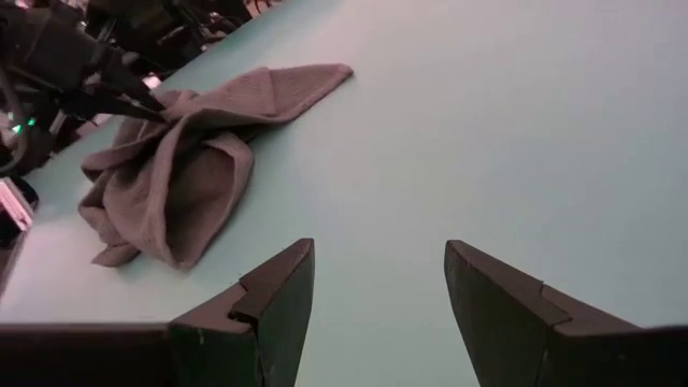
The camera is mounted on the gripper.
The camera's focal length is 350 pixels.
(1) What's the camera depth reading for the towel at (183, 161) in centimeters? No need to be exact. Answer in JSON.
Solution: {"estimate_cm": 36}
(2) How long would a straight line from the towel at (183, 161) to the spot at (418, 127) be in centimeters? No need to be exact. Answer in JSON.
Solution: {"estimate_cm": 24}
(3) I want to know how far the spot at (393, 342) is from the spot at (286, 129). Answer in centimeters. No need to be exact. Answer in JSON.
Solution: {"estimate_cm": 29}
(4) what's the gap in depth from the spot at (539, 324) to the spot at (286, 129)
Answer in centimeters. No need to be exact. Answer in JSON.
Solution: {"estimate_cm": 36}
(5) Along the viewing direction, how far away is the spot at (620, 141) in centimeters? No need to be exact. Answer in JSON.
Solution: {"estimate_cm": 22}
